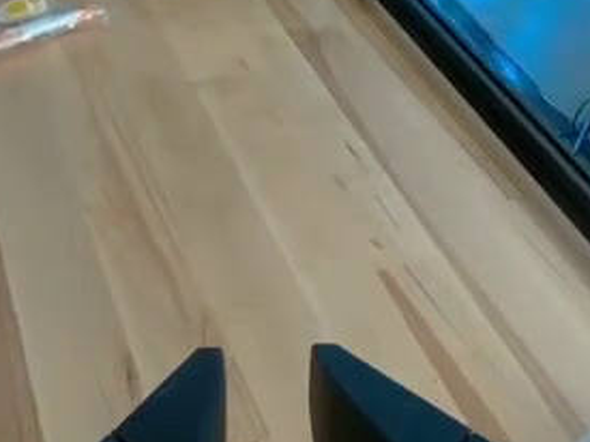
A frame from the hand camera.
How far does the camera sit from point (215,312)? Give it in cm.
It's about 32.2 cm away.
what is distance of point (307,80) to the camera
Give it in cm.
Close to 46.5 cm.
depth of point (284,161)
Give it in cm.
Maybe 40.5 cm.
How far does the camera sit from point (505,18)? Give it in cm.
Roughly 250.4 cm from the viewpoint.
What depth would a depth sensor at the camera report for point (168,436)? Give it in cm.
The depth is 7.1 cm.
